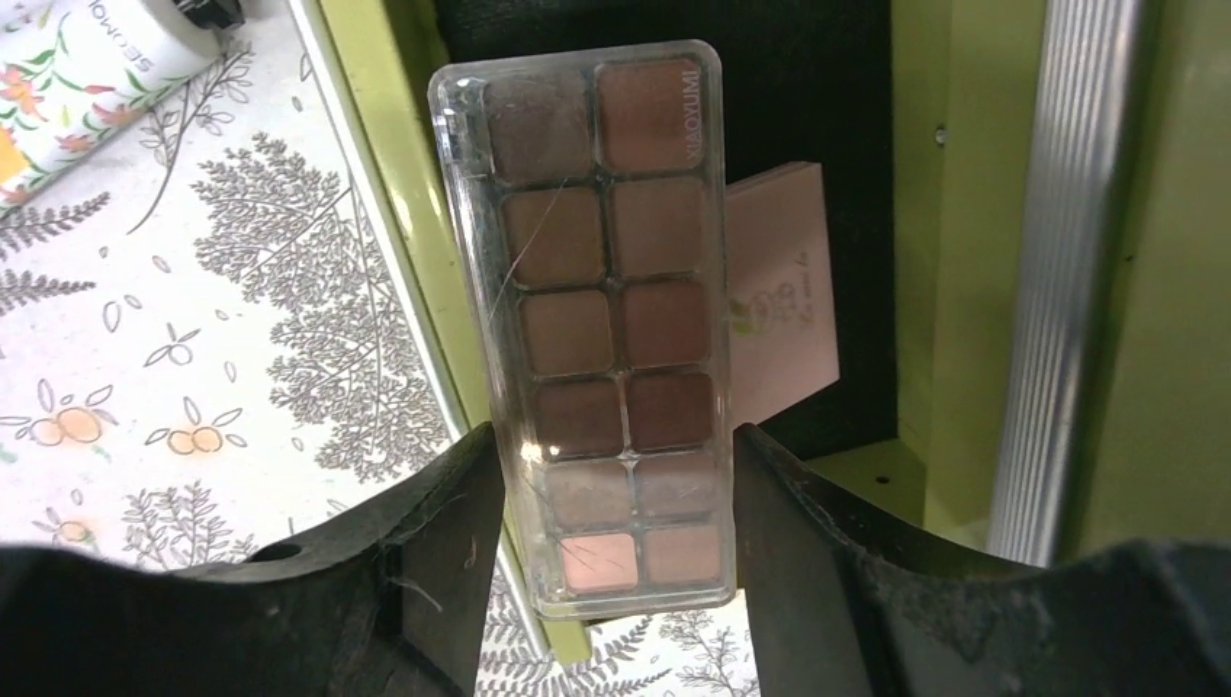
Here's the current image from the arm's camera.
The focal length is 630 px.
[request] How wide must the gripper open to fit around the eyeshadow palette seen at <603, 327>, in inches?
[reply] ~2.0 inches.
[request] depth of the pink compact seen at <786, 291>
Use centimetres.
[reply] ~18.7 centimetres.
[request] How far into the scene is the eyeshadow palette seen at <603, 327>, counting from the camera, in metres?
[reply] ~0.130 metres.
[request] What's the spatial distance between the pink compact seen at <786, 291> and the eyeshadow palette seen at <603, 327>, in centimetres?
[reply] ~7.9 centimetres.
